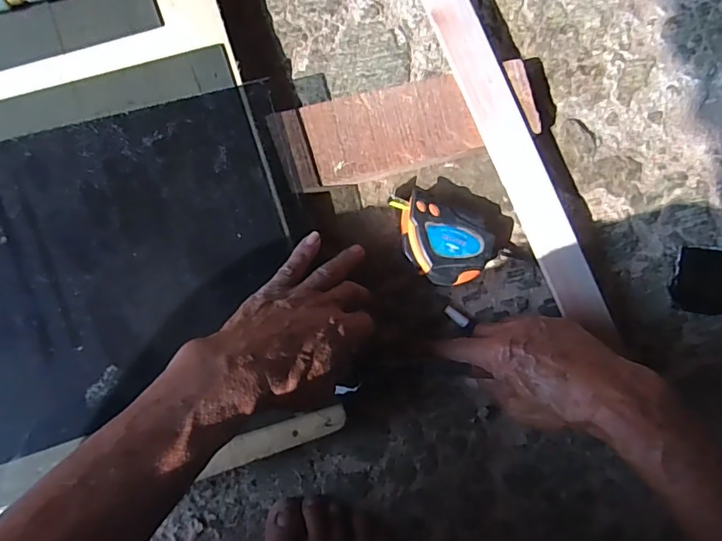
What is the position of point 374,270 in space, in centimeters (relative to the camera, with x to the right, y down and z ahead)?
(1.3, 0.0, 47.7)

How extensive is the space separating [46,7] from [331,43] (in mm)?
244

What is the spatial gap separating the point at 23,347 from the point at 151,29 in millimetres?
282

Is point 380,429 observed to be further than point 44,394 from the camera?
Yes

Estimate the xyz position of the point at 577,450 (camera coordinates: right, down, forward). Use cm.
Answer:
(21.1, 17.6, 48.9)

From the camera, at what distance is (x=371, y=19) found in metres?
0.49

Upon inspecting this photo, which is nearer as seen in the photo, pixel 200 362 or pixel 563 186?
pixel 200 362

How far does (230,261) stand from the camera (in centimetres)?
41.8

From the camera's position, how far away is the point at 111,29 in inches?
16.79

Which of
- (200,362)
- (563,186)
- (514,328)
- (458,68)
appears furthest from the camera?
(563,186)

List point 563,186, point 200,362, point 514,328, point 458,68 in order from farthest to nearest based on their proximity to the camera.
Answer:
1. point 563,186
2. point 458,68
3. point 514,328
4. point 200,362

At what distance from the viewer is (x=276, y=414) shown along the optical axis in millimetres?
411

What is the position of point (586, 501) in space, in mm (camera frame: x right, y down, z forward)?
(219, 224, 486)

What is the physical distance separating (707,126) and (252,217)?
0.48 m

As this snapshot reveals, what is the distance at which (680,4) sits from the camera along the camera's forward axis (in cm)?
52.0

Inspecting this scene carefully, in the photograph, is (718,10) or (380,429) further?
(718,10)

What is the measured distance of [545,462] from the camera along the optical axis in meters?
0.48

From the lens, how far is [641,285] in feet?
1.64

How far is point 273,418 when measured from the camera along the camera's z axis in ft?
1.35

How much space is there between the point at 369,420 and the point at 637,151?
0.38m

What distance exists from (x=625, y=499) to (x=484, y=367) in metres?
0.24

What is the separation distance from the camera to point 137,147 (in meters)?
0.41

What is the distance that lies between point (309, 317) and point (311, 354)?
0.097ft
